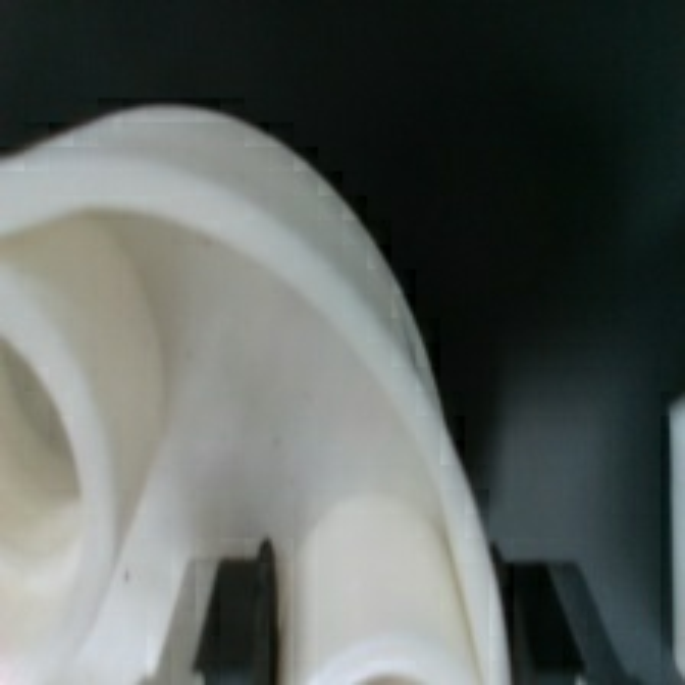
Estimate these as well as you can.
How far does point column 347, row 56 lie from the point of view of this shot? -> 4 inches.
